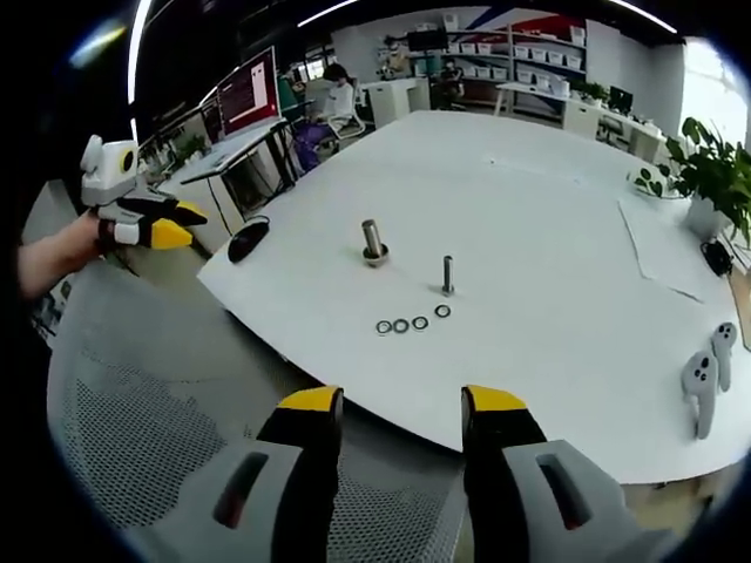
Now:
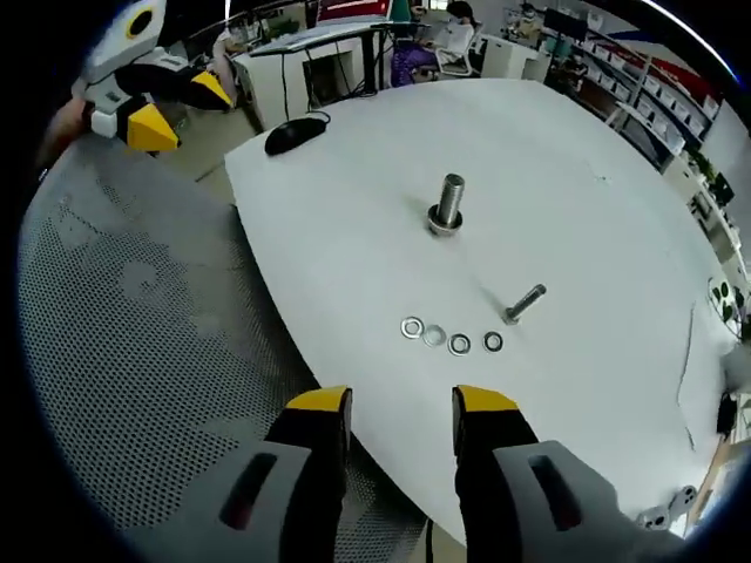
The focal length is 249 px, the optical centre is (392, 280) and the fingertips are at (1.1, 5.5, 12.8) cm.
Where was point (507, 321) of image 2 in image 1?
[447, 295]
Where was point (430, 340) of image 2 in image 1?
[398, 329]
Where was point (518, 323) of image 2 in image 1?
[454, 291]
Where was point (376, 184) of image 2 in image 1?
[321, 251]
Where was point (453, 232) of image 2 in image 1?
[385, 258]
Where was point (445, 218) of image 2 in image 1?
[375, 252]
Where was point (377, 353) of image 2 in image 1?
[367, 354]
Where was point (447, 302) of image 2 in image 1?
[398, 301]
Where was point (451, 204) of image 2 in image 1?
[374, 241]
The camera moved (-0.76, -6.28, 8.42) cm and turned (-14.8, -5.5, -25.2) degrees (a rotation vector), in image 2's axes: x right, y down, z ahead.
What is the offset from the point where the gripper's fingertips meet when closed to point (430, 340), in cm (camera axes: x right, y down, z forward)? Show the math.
In image 1: (398, 329)
Lens distortion: small
Without the rotation = (398, 329) rotated by (14.8, 5.5, 25.2) degrees = (414, 269)
Parallax in y = 269 - 340 = -71 px
Pixels from centre = 269 - 280 = -11 px
Depth = (focal length * move down - pixels from centre * move ahead) / parallax = (249 * (-6.28) - (-11) * 8.42) / (-71) = (-1563.72 - (-92.62)) / (-71) = -1471.1 / (-71) = 20.7 cm
Right of the camera = (x - centre x) * depth / focal length = (430 - 392) * 20.7 / 249 = 3.2 cm
Down from the camera = (y - centre y) * depth / focal length = (340 - 280) * 20.7 / 249 = 5.0 cm
Offset = (right, down, depth) - fingertips = (3.2, 5.0, 20.7) - (1.1, 5.5, 12.8) = (2.1, -0.5, 7.9) cm
Is that point where the fingertips would close? no
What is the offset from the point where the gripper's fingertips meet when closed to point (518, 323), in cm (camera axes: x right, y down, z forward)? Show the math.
In image 1: (454, 291)
Lens distortion: small
Without the rotation = (454, 291) rotated by (14.8, 5.5, 25.2) degrees = (483, 259)
Parallax in y = 259 - 323 = -64 px
Pixels from centre = 259 - 280 = -21 px
Depth = (focal length * move down - pixels from centre * move ahead) / parallax = (249 * (-6.28) - (-21) * 8.42) / (-64) = (-1563.72 - (-176.82)) / (-64) = -1386.9 / (-64) = 21.7 cm
Right of the camera ~ 12.2 cm
Down from the camera ~ 4.1 cm
Offset = (right, down, depth) - fingertips = (12.2, 4.1, 21.7) - (1.1, 5.5, 12.8) = (11.1, -1.4, 8.9) cm
Is that point where the fingertips would close? no
